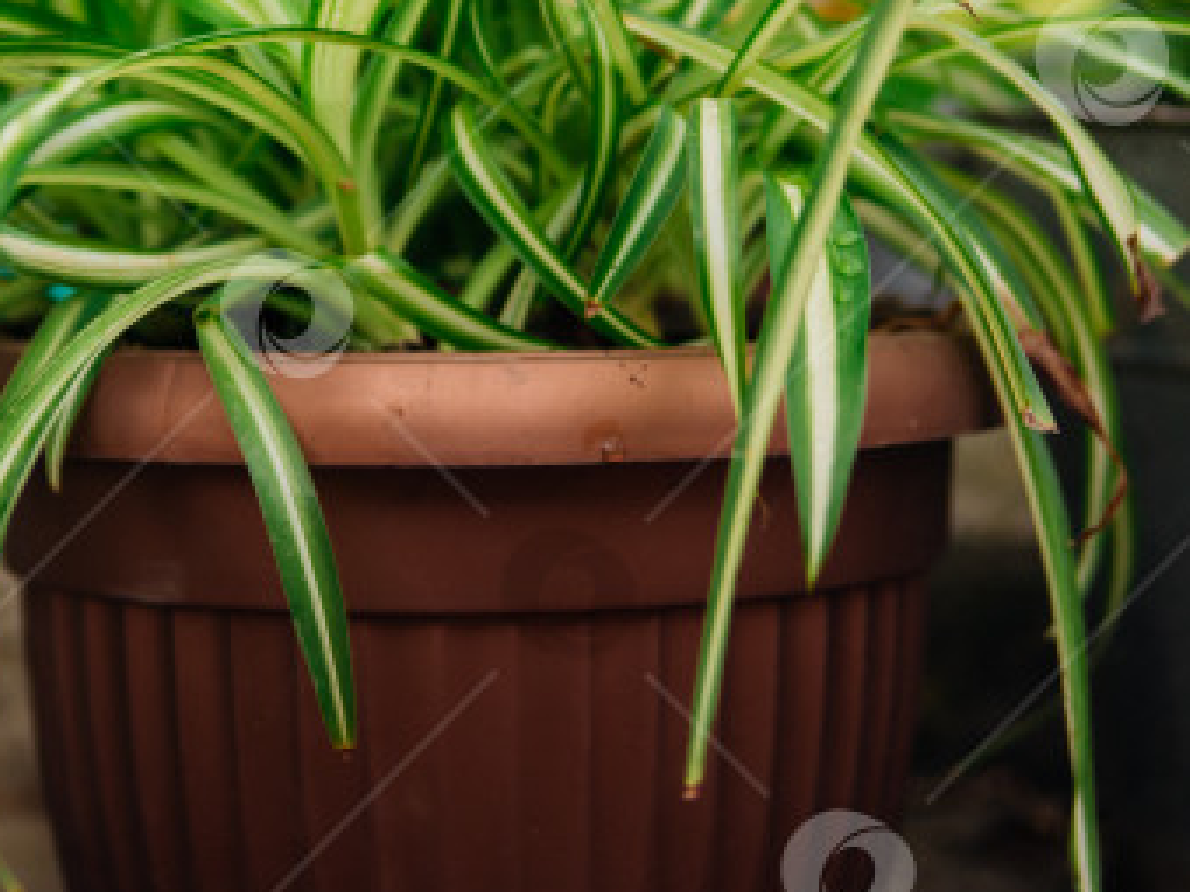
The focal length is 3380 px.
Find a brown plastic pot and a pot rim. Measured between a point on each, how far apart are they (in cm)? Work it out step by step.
Brown plastic pot: pixel (477, 760), depth ≈ 78.6 cm
Pot rim: pixel (488, 404), depth ≈ 76.6 cm
Difference in the image plane ≈ 8.5 cm
Depth difference = 78.6 - 76.6 = 2.0 cm
Straight-line distance = √(difference in the image plane² + depth difference²) = √(8.5² + 2.0²) = 8.7 cm
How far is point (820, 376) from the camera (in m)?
0.726
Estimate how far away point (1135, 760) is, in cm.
97.9
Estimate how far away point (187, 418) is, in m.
0.775
